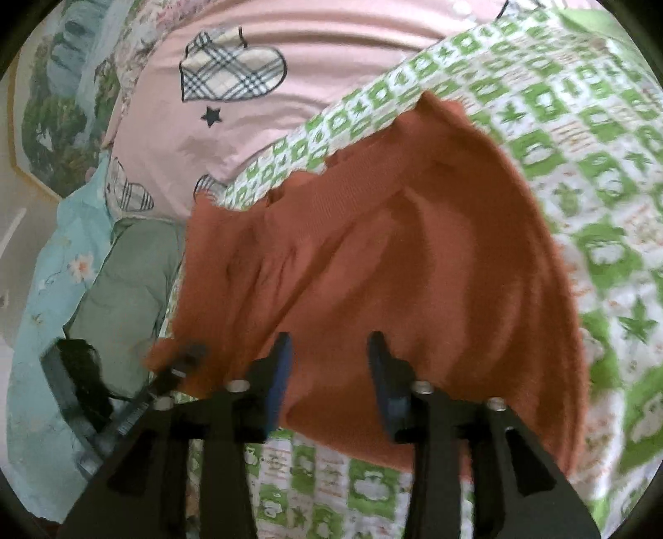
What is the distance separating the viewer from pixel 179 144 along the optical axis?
413 millimetres

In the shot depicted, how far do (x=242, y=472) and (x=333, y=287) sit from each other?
16.3 cm

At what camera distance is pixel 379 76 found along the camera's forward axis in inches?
11.97

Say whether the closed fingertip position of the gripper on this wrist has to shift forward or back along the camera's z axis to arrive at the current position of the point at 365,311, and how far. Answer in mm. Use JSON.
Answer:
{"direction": "forward", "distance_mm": 42}

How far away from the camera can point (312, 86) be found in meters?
0.339

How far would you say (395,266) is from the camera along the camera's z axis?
0.558 ft

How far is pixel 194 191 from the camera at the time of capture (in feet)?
1.751

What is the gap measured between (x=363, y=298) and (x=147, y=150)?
0.580 m

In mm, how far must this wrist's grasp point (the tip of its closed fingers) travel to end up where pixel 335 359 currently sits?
46

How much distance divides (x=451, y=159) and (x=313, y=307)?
0.521ft

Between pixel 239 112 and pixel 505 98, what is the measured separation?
41.2 centimetres

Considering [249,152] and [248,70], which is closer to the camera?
[248,70]

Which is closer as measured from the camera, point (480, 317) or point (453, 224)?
point (480, 317)

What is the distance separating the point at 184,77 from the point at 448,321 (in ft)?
1.721

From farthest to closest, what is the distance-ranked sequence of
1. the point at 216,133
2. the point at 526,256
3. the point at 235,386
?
the point at 216,133 > the point at 526,256 > the point at 235,386

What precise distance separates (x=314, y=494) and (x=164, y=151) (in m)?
0.624

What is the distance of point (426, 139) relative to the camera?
0.181 meters

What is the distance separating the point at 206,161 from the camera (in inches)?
18.11

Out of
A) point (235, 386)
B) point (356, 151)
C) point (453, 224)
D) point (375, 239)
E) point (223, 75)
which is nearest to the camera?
point (235, 386)

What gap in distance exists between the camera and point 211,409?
0.213ft

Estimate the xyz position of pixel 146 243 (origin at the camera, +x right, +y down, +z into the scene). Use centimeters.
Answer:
(-51.9, -8.9, 58.8)

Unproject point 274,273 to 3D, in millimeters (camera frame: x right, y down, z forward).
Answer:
(-53, -1, 248)

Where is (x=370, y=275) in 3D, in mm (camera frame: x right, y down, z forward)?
(30, 0, 184)

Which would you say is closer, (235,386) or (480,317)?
(235,386)

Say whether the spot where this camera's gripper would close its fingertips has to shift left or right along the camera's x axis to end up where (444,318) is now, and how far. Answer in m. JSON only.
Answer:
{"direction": "right", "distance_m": 0.061}

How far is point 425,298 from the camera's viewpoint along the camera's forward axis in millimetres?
142

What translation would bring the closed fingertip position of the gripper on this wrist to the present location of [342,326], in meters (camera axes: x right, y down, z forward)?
(0.008, 0.000, 0.050)
